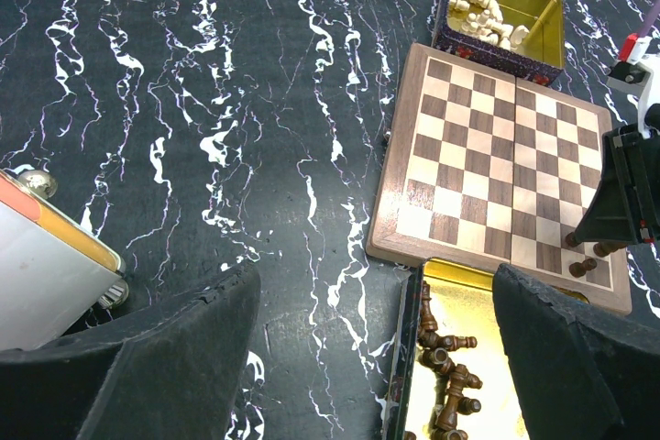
Query: Compute the distance along the gripper's forward axis from the finger tips to the board at <489, 178>. [cm] Round it.
Result: about 24 cm
Query: Is the board at <489, 178> positioned to the left or right of the gripper in this frame?
Result: right
